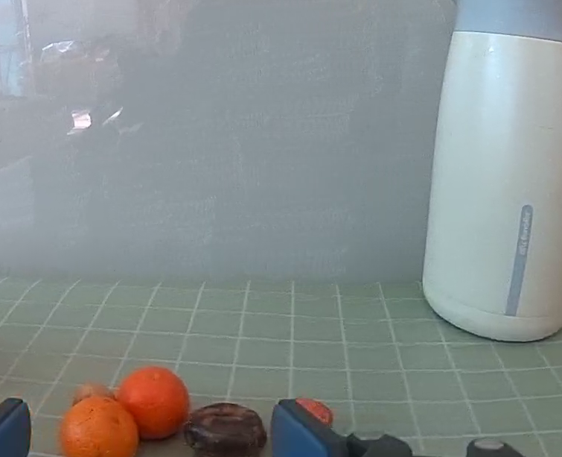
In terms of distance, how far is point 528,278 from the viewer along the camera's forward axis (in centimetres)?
35.3

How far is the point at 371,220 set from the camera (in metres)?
0.488

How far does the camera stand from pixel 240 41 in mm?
447

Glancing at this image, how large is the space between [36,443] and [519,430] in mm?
272

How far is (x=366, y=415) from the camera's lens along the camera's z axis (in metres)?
0.302

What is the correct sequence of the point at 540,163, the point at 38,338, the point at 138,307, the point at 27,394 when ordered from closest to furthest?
the point at 27,394 < the point at 540,163 < the point at 38,338 < the point at 138,307

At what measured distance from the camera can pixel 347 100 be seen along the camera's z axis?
45.9 centimetres

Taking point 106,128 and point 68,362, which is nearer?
point 68,362

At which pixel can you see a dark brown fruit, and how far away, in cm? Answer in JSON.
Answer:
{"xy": [226, 434], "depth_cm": 24.8}

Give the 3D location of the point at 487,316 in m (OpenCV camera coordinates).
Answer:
(0.148, 0.058, 0.370)

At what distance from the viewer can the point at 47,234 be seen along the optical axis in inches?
19.77

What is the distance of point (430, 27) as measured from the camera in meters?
0.437

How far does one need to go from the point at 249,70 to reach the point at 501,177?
22.3 cm

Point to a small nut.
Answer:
(92, 393)

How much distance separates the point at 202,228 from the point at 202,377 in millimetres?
189

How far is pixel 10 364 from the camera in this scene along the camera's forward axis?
33.1cm

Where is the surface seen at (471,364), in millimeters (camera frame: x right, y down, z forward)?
(131, 87, 350)

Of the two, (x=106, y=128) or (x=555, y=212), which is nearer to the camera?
(x=555, y=212)

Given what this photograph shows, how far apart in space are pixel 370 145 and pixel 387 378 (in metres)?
0.209
